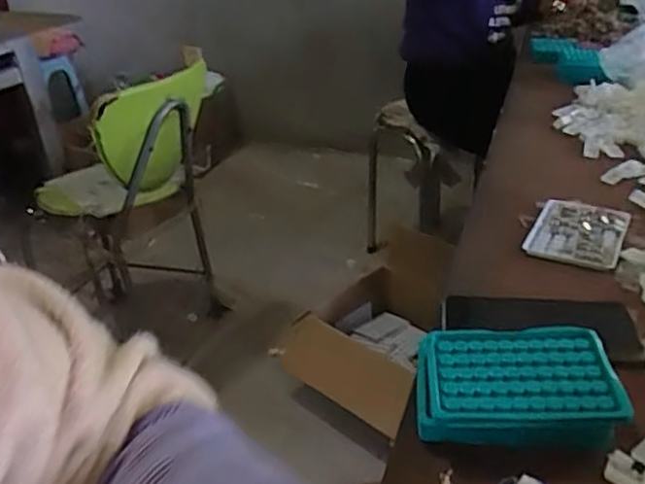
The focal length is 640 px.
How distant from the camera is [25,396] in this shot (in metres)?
0.281

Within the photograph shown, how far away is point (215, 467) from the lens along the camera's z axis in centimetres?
29.7

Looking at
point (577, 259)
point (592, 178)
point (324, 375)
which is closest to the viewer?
point (577, 259)

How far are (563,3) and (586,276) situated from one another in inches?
48.80

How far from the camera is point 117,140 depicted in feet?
4.403

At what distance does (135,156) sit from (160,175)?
200 mm

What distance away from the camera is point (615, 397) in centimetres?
43.8

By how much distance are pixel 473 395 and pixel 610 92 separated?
84.3 cm

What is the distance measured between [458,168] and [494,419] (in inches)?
64.48

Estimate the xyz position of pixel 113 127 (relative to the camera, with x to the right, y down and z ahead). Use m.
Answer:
(-0.428, -0.234, 1.345)

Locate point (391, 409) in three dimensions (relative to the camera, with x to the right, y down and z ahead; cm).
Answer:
(17.1, 41.2, 157.1)

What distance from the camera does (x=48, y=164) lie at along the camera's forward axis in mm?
2366

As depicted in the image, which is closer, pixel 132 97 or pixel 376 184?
pixel 132 97

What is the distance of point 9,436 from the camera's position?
27.7 centimetres

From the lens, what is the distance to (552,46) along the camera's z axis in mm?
1398

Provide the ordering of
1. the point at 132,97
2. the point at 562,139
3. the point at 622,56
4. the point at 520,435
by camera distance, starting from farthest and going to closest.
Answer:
1. the point at 132,97
2. the point at 622,56
3. the point at 562,139
4. the point at 520,435

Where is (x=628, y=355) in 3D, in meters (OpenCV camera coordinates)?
(0.252, 0.094, 0.517)

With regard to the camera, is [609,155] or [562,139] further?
[562,139]

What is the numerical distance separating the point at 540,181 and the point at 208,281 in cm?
123.9

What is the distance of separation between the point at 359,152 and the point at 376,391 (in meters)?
1.466

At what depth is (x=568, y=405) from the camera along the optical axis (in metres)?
0.433

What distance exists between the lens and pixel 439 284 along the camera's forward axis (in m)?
1.596
